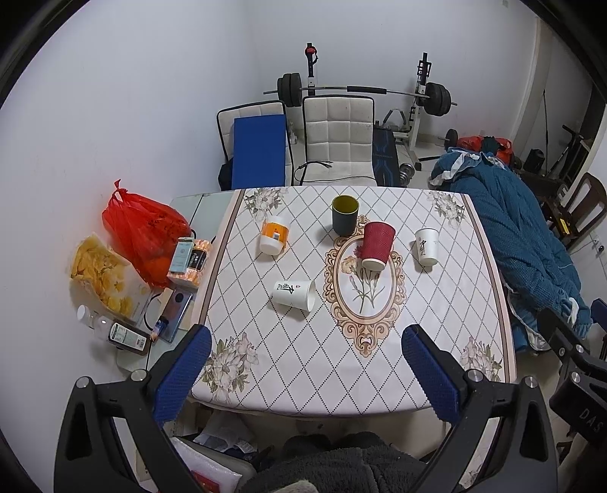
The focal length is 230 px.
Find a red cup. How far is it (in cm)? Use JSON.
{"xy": [378, 238], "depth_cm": 55.3}
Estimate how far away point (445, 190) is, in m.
1.53
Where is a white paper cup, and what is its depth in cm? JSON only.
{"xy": [426, 238], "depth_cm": 55.3}
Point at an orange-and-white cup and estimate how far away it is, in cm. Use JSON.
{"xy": [275, 230], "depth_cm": 59.7}
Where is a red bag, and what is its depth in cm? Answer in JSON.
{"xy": [144, 228], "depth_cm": 53.5}
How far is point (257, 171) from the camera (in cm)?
115.1
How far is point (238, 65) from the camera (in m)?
1.17
